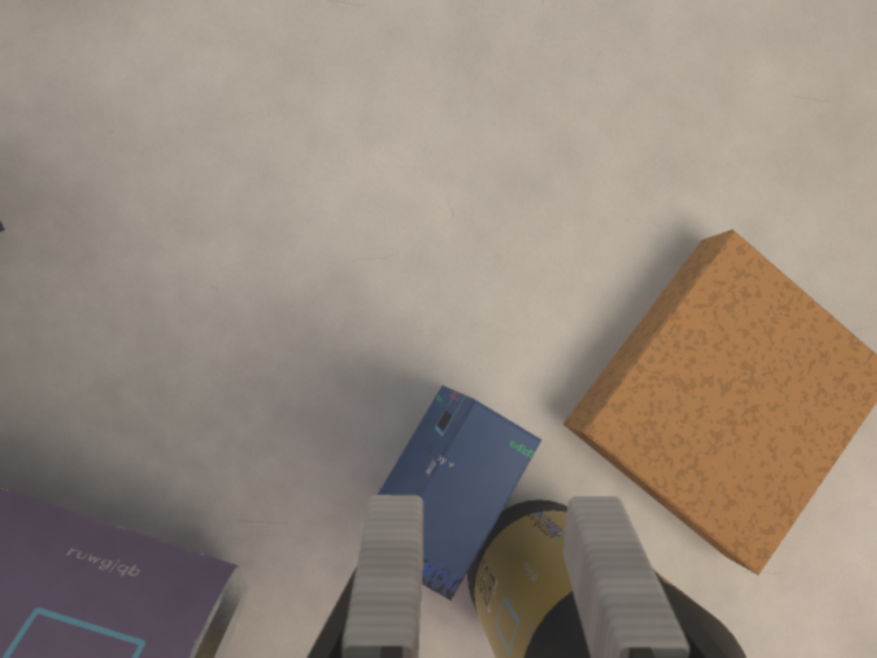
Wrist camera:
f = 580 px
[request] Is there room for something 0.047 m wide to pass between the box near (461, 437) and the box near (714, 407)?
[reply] nope
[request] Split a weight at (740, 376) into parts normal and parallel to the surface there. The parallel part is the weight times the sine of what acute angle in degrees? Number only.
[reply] 0
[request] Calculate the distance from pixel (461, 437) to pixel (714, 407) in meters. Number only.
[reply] 0.103
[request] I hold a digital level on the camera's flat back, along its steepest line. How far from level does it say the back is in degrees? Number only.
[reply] 7
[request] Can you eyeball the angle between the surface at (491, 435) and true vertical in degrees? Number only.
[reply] 90
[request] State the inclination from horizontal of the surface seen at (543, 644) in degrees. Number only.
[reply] 90
